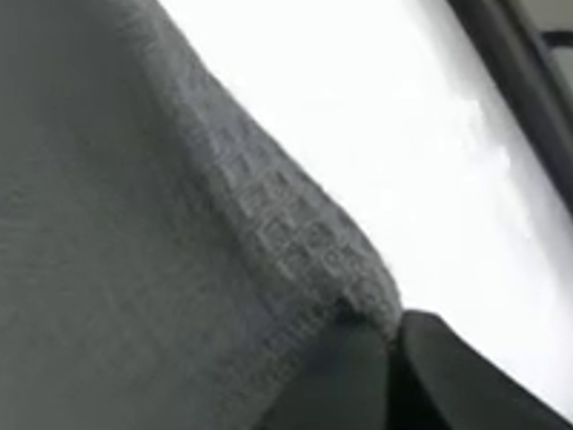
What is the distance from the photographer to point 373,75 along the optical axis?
1.188ft

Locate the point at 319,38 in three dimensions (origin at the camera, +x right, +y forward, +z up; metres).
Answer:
(0.013, 0.354, 0.068)

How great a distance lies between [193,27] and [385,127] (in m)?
0.085

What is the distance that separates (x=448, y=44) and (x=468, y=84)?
19 mm

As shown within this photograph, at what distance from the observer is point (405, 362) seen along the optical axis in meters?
0.090

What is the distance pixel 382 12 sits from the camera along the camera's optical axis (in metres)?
0.369

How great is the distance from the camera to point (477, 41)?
0.384m

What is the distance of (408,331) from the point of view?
3.84 inches

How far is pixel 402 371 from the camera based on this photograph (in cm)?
9.0

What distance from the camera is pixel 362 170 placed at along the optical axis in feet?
1.159

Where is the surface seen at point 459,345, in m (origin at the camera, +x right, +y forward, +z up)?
(0.018, 0.094, -0.013)

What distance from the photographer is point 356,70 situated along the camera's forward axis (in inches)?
14.14

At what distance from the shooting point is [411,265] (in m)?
0.357

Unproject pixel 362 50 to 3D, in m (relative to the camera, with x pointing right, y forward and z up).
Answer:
(0.030, 0.362, 0.065)
